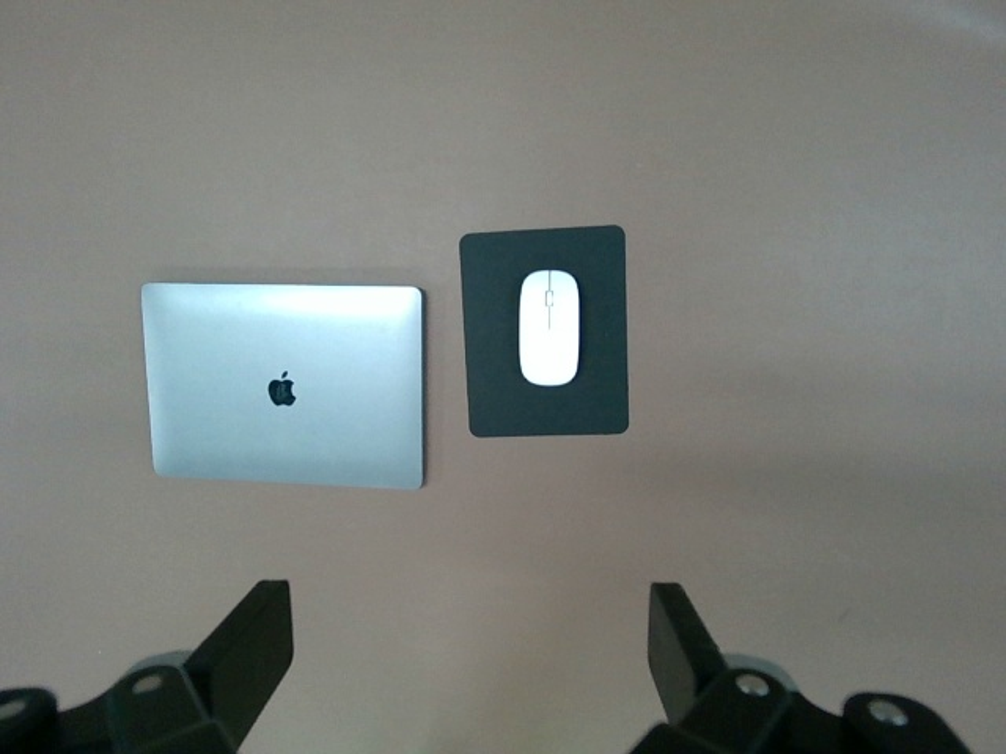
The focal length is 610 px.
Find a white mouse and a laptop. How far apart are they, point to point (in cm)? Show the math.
White mouse: at (550, 294), depth ≈ 60.4 cm
Laptop: at (280, 384), depth ≈ 64.6 cm
Gap across the image ≈ 29.8 cm
Depth gap = 64.6 − 60.4 = 4.2 cm
Total distance = √(gap across the image² + depth gap²) = √(29.8² + 4.2²) = 30.1 cm
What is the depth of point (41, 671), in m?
0.731
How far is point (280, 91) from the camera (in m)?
0.608
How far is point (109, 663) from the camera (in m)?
0.722
